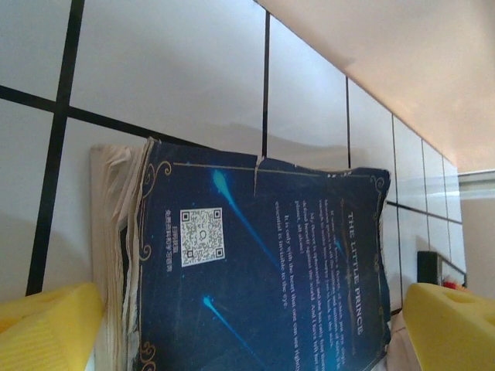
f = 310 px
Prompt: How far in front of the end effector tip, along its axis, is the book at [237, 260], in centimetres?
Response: Roughly 3.5 centimeters.

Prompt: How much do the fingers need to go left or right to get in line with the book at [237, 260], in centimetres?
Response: Left by 0.5 centimeters.

